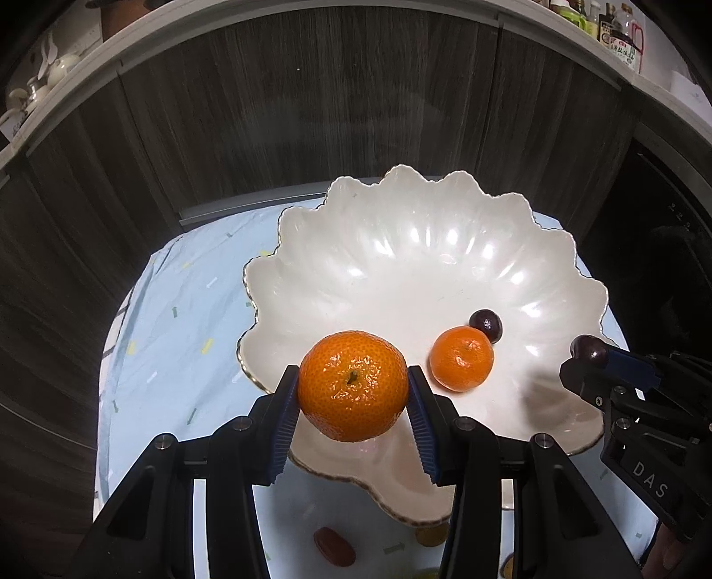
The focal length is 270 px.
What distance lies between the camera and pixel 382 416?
0.308 feet

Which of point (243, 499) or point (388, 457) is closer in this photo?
point (243, 499)

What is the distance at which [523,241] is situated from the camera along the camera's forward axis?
0.746 ft

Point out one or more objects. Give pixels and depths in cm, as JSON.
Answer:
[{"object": "patterned cloth", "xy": [178, 339], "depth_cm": 22.2}, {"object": "white bowl", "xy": [422, 249], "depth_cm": 26.4}, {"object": "held mandarin", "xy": [353, 386], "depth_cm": 9.4}]

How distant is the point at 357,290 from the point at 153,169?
444 mm

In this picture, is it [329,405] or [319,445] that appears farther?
[319,445]

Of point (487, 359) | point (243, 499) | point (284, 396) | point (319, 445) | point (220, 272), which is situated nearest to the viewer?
point (243, 499)

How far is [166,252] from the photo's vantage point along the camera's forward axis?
0.29 metres

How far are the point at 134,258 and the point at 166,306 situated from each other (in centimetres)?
44.0

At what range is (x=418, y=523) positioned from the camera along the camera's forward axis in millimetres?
89

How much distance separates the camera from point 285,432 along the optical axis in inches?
3.25

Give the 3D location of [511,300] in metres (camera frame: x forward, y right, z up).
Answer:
(0.232, 0.154, 0.002)

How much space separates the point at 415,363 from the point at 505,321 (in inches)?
3.84

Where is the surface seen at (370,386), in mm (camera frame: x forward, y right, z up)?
(95, 6, -30)

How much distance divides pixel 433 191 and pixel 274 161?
11.42 inches

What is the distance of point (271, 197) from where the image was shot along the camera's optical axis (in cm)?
45.0

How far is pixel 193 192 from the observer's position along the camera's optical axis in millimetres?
419

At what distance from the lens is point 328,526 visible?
5.48 inches
